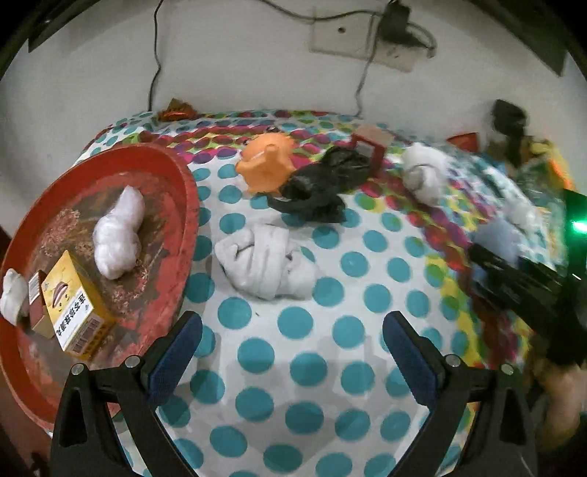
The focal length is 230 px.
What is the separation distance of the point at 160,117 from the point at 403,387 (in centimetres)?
49.9

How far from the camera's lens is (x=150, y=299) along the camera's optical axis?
0.149 m

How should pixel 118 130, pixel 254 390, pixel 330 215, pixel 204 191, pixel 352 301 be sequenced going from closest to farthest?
pixel 254 390
pixel 352 301
pixel 330 215
pixel 204 191
pixel 118 130

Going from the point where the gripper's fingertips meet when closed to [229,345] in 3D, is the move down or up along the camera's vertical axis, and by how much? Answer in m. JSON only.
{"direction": "down", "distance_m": 0.030}

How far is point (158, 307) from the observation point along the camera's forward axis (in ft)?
0.479

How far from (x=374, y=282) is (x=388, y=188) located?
0.126 m

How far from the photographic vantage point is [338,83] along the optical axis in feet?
0.946

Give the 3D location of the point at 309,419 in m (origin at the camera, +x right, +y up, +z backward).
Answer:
(0.011, -0.109, -0.114)

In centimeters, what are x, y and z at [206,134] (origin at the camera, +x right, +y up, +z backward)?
(-12.4, 16.6, -27.9)

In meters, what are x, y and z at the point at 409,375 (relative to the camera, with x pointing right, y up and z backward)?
(0.048, -0.052, -0.073)

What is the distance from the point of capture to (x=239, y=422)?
110 millimetres

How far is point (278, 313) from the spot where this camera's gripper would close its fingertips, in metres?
0.028

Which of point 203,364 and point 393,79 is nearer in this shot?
point 203,364

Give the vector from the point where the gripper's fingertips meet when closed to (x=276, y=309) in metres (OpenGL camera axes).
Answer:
(-0.011, -0.008, -0.025)

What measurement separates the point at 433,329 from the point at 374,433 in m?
0.094

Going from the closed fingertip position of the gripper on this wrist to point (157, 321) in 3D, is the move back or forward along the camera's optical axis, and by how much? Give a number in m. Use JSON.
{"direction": "back", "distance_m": 0.024}

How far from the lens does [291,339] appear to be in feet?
0.475

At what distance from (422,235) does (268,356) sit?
18.3cm

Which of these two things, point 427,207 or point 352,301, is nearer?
point 352,301

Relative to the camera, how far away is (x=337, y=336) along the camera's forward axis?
14.7 cm

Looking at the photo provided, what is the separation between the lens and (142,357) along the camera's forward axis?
64 mm

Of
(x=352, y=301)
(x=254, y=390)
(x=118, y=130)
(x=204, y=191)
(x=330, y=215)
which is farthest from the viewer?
(x=118, y=130)

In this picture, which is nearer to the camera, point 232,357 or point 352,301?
point 232,357

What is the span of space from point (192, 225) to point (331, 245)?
0.367ft

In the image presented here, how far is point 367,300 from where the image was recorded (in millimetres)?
163

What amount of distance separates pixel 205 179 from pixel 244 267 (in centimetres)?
14.0

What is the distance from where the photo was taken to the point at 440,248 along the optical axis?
196 mm
